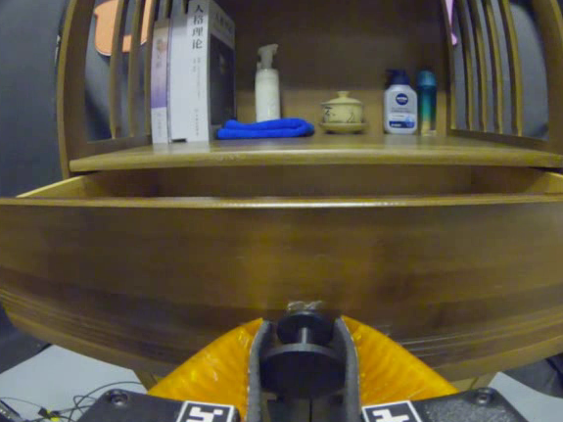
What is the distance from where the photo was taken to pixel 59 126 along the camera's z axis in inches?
10.66

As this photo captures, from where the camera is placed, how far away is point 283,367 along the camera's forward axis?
10.4 centimetres

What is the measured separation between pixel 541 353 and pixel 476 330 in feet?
0.302

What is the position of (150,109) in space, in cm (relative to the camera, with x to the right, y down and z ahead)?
(-21.6, -18.4, 45.4)

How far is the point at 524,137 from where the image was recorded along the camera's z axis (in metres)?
0.296

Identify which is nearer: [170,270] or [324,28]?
[170,270]

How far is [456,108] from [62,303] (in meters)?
0.649

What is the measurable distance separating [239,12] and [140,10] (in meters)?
0.238

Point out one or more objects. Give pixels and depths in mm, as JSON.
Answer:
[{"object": "lid", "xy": [344, 99], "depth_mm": 505}, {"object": "folded blue cloth", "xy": [264, 128], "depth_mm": 452}, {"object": "white bottle", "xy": [399, 104], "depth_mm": 514}, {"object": "pump bottle", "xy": [266, 84], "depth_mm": 527}, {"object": "wooden drawer", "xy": [313, 265], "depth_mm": 138}, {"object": "counter", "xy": [308, 153], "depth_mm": 258}]

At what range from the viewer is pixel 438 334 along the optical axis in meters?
0.144

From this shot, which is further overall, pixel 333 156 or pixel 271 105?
pixel 271 105

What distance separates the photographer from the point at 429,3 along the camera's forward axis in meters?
0.457

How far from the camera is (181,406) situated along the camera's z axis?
6.6 cm

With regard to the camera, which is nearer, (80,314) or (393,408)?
(393,408)

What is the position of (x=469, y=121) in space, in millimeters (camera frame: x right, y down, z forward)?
(316, -171, 444)

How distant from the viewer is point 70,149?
288 millimetres

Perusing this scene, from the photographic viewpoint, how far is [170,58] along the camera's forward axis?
41.9 cm

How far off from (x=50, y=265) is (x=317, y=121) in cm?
53.3
